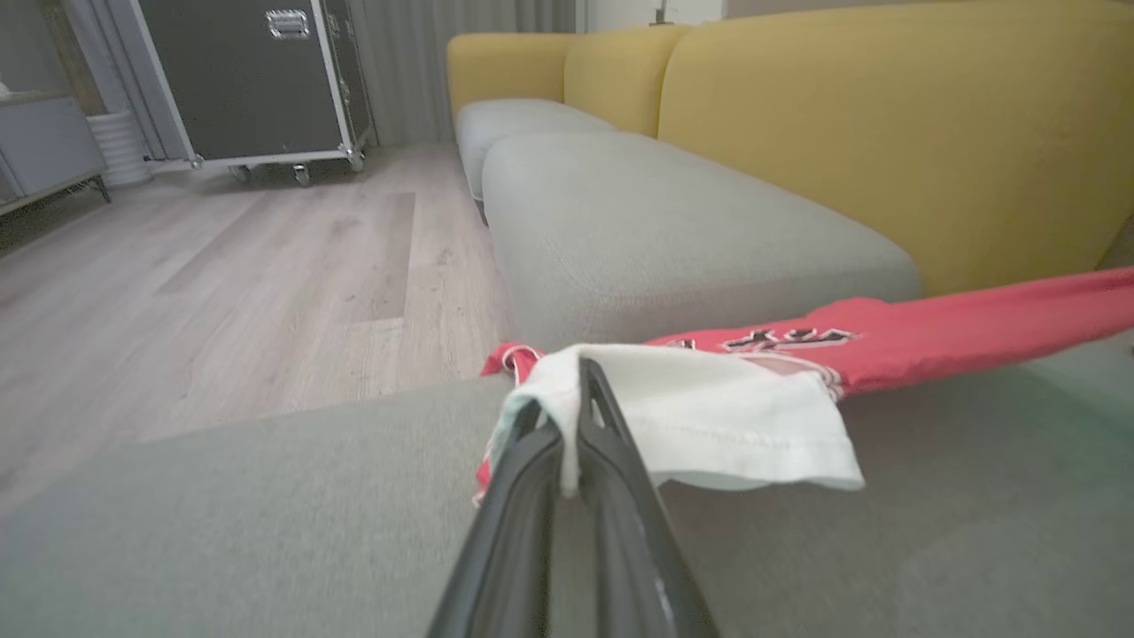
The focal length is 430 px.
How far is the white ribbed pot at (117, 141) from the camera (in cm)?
202.0
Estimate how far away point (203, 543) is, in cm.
21.2
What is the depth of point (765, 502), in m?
0.22
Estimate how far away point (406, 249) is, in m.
1.48
